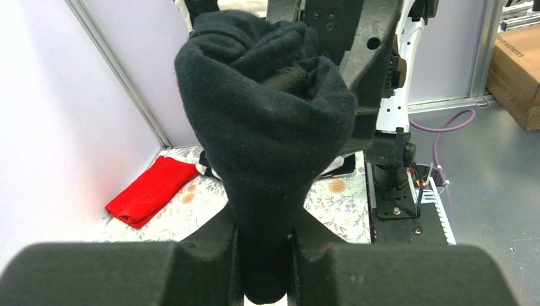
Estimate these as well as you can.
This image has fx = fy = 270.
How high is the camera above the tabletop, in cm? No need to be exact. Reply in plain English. The camera is at 47cm.
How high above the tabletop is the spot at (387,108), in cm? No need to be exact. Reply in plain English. It's 19cm up.
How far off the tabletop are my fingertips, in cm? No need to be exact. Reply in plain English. I'd estimate 37cm.
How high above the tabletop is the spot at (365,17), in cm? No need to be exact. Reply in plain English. Its height is 43cm.
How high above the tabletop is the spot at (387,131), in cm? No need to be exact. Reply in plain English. Its height is 16cm.
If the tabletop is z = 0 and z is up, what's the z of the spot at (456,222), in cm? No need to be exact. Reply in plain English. Its height is 0cm.
